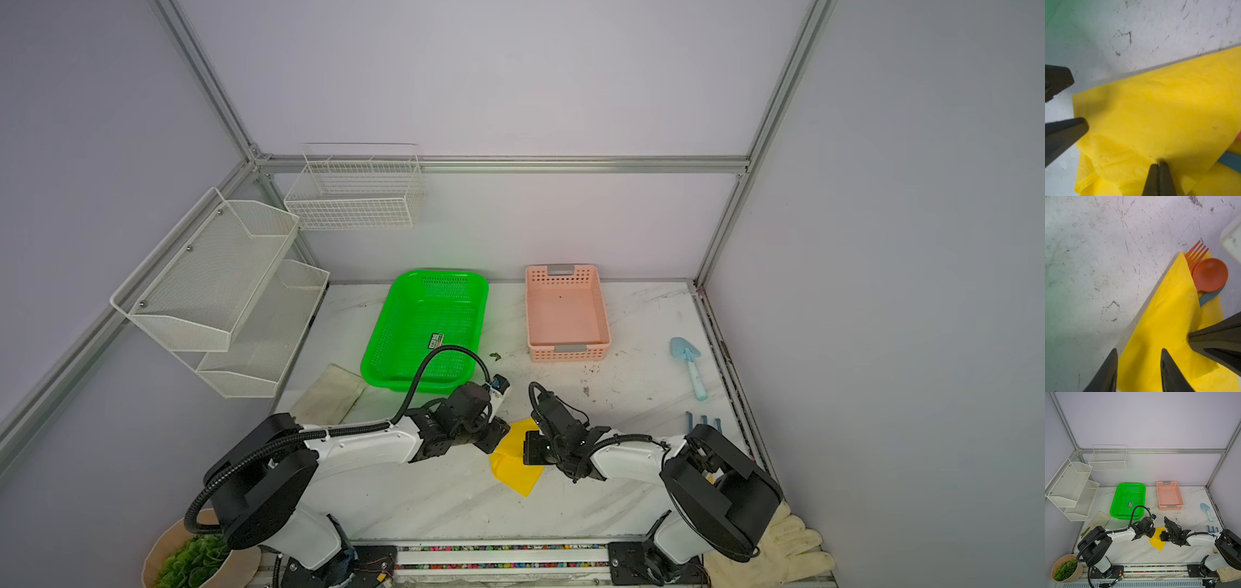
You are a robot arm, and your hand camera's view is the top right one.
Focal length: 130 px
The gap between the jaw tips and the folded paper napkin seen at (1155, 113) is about 0.039 m.
